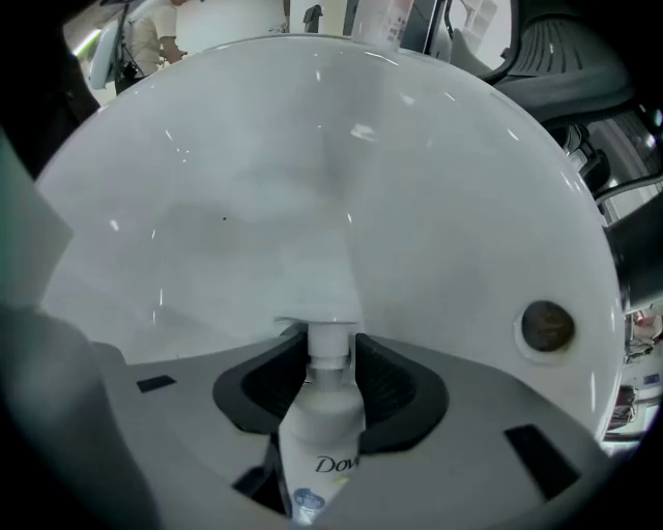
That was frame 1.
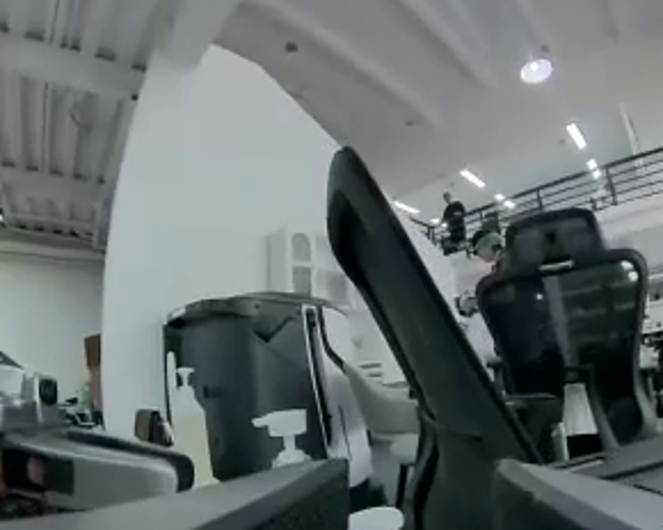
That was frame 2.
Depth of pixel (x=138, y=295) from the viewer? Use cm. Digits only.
153.2

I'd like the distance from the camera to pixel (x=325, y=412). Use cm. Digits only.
127.4

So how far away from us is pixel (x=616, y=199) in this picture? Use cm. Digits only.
424.5

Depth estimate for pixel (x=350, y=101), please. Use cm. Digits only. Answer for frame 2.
656.7

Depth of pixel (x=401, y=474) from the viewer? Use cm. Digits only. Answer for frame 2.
135.5

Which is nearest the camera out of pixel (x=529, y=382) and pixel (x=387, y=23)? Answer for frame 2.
pixel (x=529, y=382)

